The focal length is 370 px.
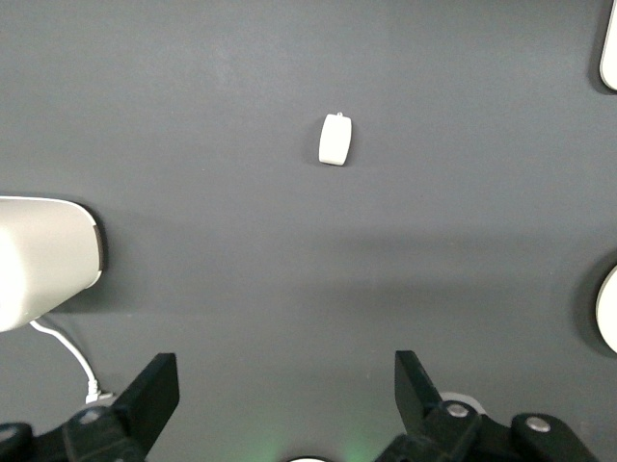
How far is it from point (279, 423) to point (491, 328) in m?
0.376

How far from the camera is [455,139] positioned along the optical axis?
50.1cm

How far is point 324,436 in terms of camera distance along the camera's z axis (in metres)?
0.627

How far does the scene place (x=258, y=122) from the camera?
50.3 centimetres

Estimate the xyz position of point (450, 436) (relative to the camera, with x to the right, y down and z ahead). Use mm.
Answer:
(35, 51, 95)

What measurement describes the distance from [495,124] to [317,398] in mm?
491

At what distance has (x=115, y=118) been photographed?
50.5cm

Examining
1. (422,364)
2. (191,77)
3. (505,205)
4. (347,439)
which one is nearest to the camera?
(191,77)

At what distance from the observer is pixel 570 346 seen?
1.884 ft

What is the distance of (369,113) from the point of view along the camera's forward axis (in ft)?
1.628

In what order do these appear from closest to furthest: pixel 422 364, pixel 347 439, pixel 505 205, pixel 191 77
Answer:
pixel 191 77
pixel 505 205
pixel 422 364
pixel 347 439

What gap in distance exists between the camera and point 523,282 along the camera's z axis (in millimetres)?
550

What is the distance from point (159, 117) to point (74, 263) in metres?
0.220

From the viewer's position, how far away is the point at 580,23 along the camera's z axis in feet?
1.521

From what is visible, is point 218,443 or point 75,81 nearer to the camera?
point 75,81

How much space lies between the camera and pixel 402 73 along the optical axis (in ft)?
1.584

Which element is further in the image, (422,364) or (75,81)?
(422,364)

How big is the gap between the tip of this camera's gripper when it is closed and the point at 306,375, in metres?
0.464

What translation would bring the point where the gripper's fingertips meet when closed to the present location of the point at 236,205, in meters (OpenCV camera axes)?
(-0.096, -0.104, 0.367)

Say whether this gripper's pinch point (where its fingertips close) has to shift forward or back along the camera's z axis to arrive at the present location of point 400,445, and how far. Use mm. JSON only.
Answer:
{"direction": "back", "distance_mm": 79}

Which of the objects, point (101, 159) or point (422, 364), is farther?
point (422, 364)

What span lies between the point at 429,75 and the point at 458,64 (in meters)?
0.039

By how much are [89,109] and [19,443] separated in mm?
517

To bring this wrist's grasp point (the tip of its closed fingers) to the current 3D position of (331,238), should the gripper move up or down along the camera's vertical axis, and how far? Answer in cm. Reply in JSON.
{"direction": "up", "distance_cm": 5.8}

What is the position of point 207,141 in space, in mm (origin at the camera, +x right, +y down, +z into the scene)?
(-142, -129, 510)

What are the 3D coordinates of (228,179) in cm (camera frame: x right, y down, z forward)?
(-11.7, -7.8, 52.3)

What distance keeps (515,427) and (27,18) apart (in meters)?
0.653
